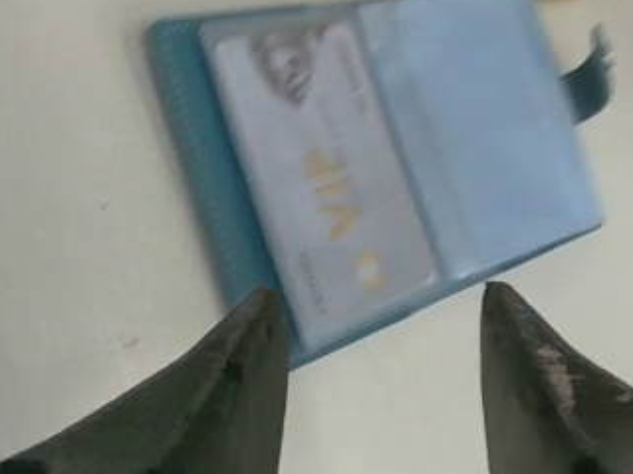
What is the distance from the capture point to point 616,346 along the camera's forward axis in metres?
0.326

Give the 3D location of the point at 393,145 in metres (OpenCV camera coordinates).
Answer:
(0.025, -0.030, 0.276)

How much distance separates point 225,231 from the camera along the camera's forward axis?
239 mm

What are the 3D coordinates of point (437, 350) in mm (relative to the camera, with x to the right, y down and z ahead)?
(40, 37, 280)

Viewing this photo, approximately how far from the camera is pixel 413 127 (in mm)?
282

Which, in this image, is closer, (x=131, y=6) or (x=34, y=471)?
(x=34, y=471)

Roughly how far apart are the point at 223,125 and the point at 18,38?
0.057 metres

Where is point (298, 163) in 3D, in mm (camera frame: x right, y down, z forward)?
(-5, -22, 250)

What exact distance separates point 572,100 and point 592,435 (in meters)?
0.267

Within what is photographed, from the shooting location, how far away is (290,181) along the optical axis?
0.247 meters

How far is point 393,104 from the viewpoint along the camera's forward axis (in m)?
0.280

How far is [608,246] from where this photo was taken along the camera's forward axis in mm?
334

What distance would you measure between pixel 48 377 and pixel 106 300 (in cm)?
2.3

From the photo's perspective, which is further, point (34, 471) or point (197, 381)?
point (197, 381)

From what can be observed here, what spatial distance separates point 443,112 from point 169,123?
0.096m

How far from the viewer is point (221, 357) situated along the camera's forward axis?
0.356 feet

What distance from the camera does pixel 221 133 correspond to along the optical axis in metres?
0.241

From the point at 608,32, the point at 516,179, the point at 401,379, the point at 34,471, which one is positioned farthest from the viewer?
the point at 608,32

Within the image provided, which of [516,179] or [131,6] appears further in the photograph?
[516,179]

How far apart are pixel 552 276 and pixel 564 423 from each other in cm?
23.8

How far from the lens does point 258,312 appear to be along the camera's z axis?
0.128 meters

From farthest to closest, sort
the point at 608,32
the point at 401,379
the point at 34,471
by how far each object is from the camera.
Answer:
1. the point at 608,32
2. the point at 401,379
3. the point at 34,471

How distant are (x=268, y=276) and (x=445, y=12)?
11.9 cm
